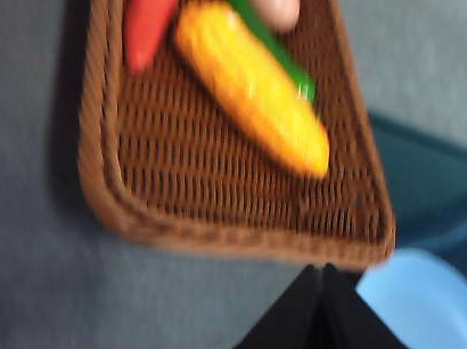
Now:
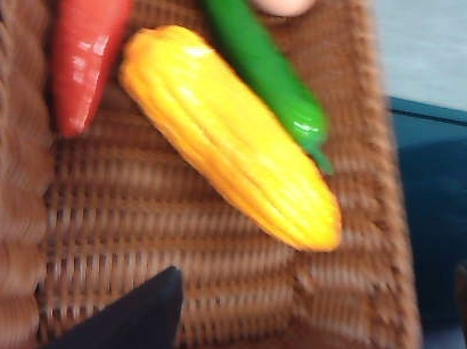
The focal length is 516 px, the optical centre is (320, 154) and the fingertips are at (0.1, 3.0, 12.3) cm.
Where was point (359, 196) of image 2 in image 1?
[342, 138]
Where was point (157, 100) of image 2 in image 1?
[203, 48]
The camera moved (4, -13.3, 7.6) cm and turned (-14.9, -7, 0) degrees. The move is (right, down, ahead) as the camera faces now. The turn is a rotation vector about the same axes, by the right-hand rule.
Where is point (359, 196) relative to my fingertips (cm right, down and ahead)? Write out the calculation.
In image 1: (342, 138)
Lens distortion: small
With the camera's turn undone = (342, 138) rotated by (14.9, 7, 0) degrees = (409, -2)
Shift in y = -2 - 196 = -198 px
Pixels from centre = -2 - 154 = -156 px
Depth = (focal length * move down - pixels from centre * move ahead) / shift = (516 * (-13.3) - (-156) * 7.6) / (-198) = (-6862.8 - (-1185.6)) / (-198) = -5677.2 / (-198) = 28.7 cm
Right of the camera = (x - centre x) * depth / focal length = (359 - 320) * 28.7 / 516 = 2.2 cm
Down from the camera = (y - centre y) * depth / focal length = (196 - 154) * 28.7 / 516 = 2.3 cm
Offset = (right, down, depth) - fingertips = (2.2, 2.3, 28.7) - (0.1, 3.0, 12.3) = (2.1, -0.7, 16.4) cm
Between the fingers? no
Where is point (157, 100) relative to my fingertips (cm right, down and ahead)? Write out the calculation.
In image 1: (203, 48)
Lens distortion: small
With the camera's turn undone = (203, 48) rotated by (14.9, 7, 0) degrees = (260, -99)
Shift in y = -99 - 100 = -199 px
Pixels from centre = -99 - 154 = -253 px
Depth = (focal length * move down - pixels from centre * move ahead) / shift = (516 * (-13.3) - (-253) * 7.6) / (-199) = (-6862.8 - (-1922.8)) / (-199) = -4940 / (-199) = 24.8 cm
Right of the camera = (x - centre x) * depth / focal length = (157 - 320) * 24.8 / 516 = -7.8 cm
Down from the camera = (y - centre y) * depth / focal length = (100 - 154) * 24.8 / 516 = -2.6 cm
Offset = (right, down, depth) - fingertips = (-7.8, -2.6, 24.8) - (0.1, 3.0, 12.3) = (-7.9, -5.6, 12.5) cm
Between the fingers? no
